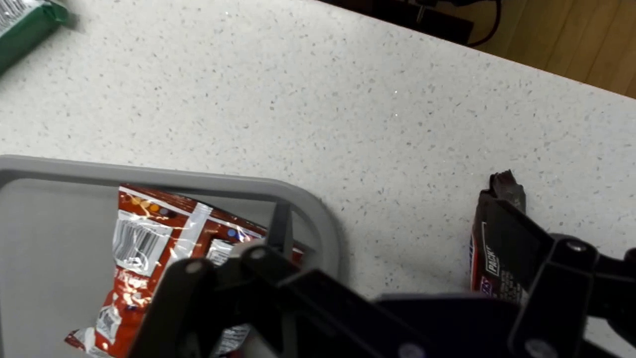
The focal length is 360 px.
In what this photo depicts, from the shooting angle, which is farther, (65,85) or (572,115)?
(65,85)

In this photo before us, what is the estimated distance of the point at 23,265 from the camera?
30.1cm

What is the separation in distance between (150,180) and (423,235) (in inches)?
7.98

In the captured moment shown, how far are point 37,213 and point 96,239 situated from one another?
0.171 ft

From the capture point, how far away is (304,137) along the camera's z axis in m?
0.26

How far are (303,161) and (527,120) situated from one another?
0.516 ft

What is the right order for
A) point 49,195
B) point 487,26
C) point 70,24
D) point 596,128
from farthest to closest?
point 487,26 → point 49,195 → point 70,24 → point 596,128

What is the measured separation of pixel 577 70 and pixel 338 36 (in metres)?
1.07

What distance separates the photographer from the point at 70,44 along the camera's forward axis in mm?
267

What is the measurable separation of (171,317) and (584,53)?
126.7 cm

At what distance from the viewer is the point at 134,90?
0.27 metres

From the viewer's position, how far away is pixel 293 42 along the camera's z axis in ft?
0.83

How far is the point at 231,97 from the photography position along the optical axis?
263mm

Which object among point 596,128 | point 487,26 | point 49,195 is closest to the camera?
point 596,128

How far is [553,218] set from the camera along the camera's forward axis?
0.26 meters

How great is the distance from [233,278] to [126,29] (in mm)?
233

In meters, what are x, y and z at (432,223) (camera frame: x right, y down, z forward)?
(0.081, 0.035, 0.266)

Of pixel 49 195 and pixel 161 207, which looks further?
pixel 49 195

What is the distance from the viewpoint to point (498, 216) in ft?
0.49

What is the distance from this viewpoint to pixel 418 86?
250mm

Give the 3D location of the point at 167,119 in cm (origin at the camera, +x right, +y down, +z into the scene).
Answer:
(-11.5, -4.2, 27.0)

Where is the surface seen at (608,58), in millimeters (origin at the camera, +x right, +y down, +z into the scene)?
(802, -325, 1014)

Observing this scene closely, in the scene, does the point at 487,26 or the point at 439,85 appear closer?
the point at 439,85
